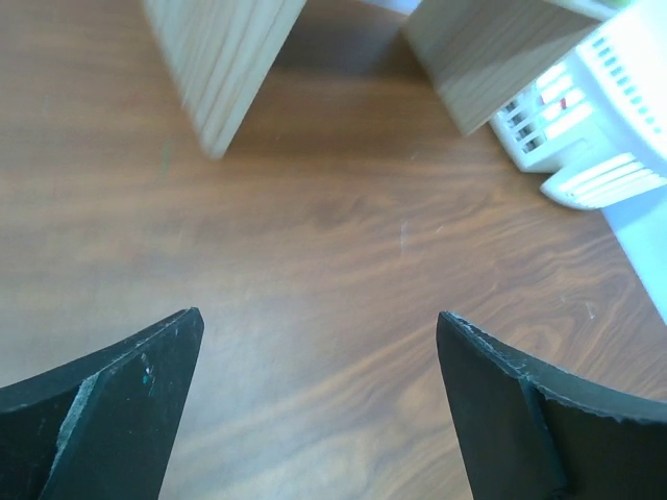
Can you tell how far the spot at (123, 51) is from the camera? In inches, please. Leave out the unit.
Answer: 13.3
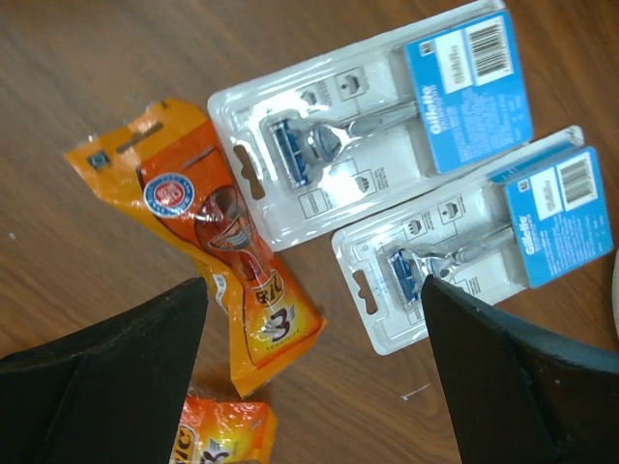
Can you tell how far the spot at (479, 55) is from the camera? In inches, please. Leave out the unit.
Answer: 8.8
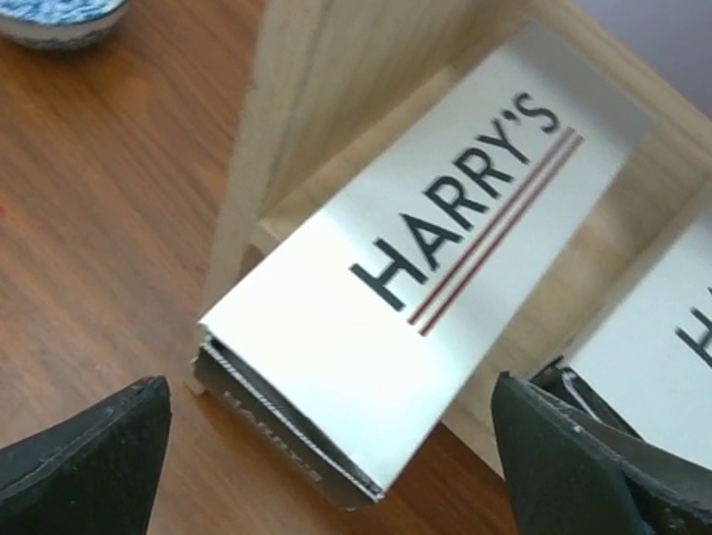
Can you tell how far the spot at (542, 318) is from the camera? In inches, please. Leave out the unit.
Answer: 8.0
